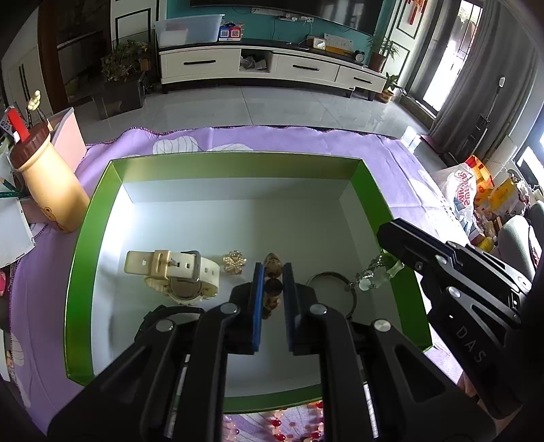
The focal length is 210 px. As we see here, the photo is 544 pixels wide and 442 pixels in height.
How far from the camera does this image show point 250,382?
0.453 ft

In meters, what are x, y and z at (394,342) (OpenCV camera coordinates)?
(0.044, 0.046, 0.055)

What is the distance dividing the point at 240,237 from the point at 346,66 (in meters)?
1.906

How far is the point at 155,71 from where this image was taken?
1.153 meters

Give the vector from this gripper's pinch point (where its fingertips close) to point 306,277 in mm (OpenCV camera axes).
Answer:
(35, 29, 74)

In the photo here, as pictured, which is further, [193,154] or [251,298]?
[193,154]

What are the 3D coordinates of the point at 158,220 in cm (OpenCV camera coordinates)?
(-13.0, 0.6, 21.4)

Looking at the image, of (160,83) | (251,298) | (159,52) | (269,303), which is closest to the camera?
(251,298)

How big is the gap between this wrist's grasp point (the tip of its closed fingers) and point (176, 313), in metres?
0.091

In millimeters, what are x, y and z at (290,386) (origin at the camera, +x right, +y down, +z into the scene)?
(16, 152, 140)

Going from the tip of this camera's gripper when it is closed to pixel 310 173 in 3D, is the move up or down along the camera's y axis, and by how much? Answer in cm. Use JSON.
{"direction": "up", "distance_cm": 8.1}

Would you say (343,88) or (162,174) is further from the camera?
(343,88)

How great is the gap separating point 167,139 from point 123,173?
14.8cm

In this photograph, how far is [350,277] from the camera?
20.9cm

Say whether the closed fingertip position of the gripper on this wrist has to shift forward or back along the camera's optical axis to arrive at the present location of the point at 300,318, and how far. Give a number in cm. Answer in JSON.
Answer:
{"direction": "back", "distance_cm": 5.3}

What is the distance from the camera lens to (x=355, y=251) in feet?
0.757

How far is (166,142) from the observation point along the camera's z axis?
0.296 m

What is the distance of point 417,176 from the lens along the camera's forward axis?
357 millimetres

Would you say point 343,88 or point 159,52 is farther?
point 343,88

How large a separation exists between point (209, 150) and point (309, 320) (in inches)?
11.19

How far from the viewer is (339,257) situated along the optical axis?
0.223 metres

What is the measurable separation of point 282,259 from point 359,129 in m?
1.494

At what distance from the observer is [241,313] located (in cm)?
8.0

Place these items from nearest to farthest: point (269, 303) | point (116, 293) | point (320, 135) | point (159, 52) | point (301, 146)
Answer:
point (269, 303) < point (116, 293) < point (301, 146) < point (320, 135) < point (159, 52)

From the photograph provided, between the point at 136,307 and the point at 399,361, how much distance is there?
0.687 feet

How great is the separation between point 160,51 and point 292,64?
1.023 m

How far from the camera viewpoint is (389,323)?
0.065 metres
